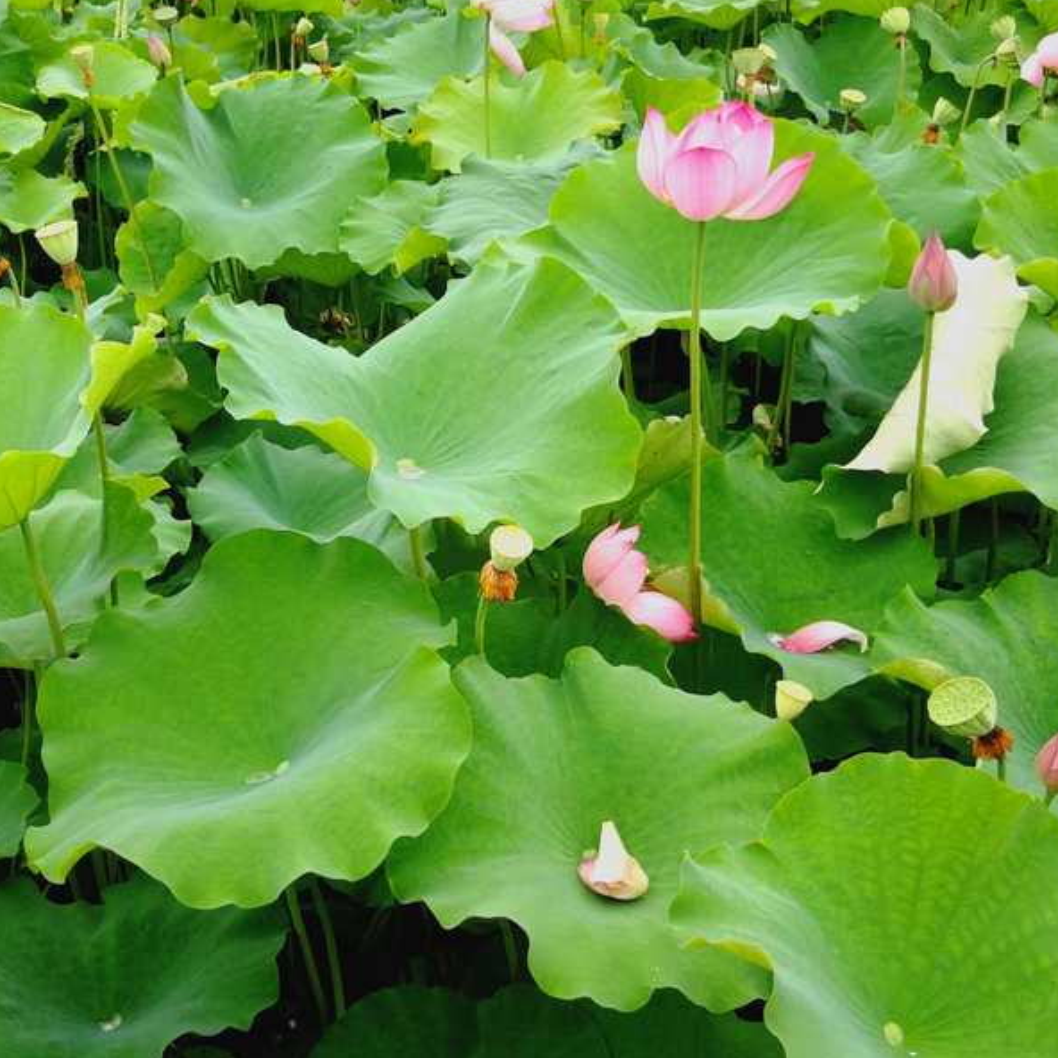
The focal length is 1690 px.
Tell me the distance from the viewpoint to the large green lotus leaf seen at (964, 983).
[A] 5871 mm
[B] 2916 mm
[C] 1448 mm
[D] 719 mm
C
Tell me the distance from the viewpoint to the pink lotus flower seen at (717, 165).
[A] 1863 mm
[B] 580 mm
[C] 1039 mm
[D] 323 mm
A
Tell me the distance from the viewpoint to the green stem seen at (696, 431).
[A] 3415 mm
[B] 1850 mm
B
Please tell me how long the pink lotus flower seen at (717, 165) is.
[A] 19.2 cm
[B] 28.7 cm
A
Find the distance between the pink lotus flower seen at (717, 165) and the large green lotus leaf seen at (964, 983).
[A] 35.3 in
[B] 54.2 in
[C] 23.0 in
A
